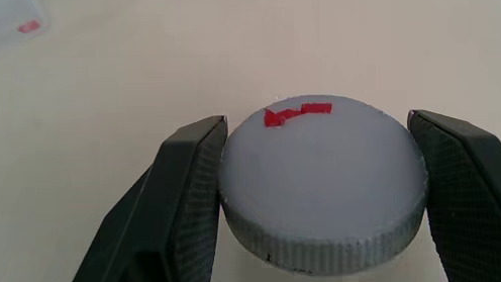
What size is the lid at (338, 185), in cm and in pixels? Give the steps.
Real span ≈ 4.3 cm
Endpoints: (219, 185), (427, 185)
Span in the image = 427 - 219 = 208 px
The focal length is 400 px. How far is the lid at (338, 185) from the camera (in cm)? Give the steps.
Distance = focal length × real span / span in the image = 400 × 4.3 / 208 = 8.3 cm
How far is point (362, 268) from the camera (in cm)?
7.2
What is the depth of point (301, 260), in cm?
7.1
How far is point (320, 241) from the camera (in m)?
0.069
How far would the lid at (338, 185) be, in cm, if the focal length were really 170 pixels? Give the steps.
Distance = focal length × real span / span in the image = 170 × 4.3 / 208 = 3.5 cm
